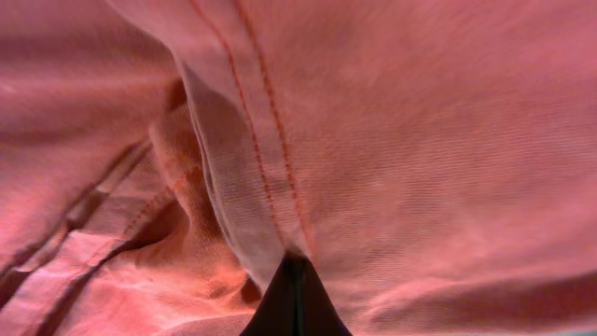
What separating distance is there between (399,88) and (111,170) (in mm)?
99

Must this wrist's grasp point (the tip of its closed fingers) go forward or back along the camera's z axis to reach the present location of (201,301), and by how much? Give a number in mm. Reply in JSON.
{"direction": "forward", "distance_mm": 29}

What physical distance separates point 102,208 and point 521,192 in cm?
14.0

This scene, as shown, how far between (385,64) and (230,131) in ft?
0.15

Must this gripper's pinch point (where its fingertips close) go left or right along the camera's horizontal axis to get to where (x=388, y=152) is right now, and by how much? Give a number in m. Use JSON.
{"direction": "right", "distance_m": 0.026}

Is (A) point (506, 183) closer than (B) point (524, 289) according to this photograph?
Yes

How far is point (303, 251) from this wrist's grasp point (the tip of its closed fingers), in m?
0.008

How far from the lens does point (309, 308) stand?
6.4 centimetres

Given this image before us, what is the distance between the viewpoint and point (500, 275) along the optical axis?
0.357 feet

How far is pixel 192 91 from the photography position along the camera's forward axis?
0.08m

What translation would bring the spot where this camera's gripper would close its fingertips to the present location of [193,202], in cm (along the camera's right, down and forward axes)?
(-3.4, -2.3, 0.5)

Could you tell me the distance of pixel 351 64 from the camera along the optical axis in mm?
77

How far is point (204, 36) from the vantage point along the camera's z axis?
0.245 ft

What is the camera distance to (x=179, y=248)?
0.353 feet

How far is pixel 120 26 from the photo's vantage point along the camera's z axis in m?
0.08

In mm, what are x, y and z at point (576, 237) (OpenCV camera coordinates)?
(89, 22, 96)

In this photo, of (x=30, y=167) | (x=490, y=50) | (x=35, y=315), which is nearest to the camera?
(x=490, y=50)

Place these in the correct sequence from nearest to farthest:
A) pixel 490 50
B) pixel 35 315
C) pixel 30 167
pixel 490 50 → pixel 30 167 → pixel 35 315

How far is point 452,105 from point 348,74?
0.098ft

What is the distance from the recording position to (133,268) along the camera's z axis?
0.370ft

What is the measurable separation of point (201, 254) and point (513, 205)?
103 millimetres

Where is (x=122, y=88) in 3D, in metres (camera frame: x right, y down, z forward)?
(-0.053, -0.024, 0.089)

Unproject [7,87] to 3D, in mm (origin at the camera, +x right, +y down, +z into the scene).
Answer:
(-85, -24, 87)

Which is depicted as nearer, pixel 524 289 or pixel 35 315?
pixel 524 289

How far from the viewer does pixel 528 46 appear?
0.242 ft

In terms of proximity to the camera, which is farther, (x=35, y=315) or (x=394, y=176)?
(x=35, y=315)

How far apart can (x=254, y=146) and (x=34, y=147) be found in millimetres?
77
